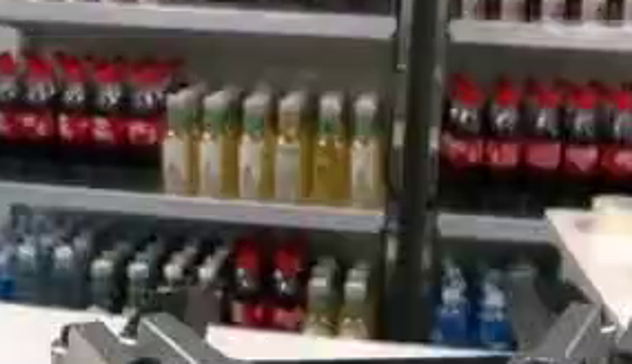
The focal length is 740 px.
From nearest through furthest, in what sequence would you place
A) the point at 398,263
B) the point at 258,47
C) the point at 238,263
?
the point at 398,263, the point at 238,263, the point at 258,47

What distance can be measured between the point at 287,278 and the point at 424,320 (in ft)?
0.897

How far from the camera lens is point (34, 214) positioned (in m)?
1.742

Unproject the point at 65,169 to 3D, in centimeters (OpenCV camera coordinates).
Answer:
(-49.5, -2.5, 147.4)

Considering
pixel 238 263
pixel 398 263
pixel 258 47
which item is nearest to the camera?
pixel 398 263

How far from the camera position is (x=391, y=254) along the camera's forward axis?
1.288 meters

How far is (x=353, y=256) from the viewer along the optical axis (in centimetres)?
158.6

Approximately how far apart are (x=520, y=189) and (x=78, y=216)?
38.35 inches

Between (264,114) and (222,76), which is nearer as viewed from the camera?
(264,114)

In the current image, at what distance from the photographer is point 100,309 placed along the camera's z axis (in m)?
1.456

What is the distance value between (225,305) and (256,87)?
448 millimetres

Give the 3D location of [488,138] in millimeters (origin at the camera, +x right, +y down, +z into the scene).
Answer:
(322, -81, 1354)

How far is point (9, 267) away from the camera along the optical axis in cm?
149.2

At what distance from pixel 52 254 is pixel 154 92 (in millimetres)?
394

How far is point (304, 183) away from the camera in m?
1.403

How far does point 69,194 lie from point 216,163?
283 mm

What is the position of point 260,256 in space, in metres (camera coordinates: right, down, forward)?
(-0.108, 0.145, 1.470)

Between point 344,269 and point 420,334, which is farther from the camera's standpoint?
point 344,269

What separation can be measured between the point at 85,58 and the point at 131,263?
479 millimetres

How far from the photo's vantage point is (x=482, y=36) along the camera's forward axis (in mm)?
1301

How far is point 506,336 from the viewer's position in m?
1.369

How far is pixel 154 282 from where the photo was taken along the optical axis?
147.9 cm

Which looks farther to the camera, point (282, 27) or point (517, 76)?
point (517, 76)
